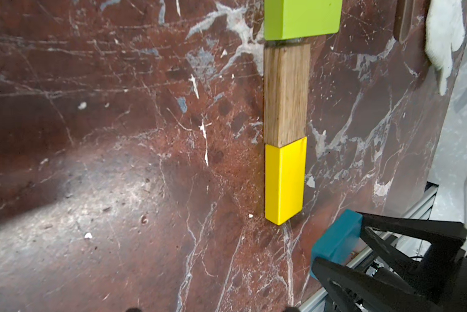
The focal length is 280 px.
Query: Tell me the actual length of the yellow block located at x=285, y=160. I need it in centimeters. No need to be exact.
Result: 6
Query: How far off is the yellow block located at x=285, y=160 from whoever took this picture, in centimeters? No need to be exact.
Result: 20
Query: What is the Euclidean distance between the yellow block located at x=285, y=160 and the lime green block located at x=301, y=0, in centimeters? No need to be exact.
Result: 9
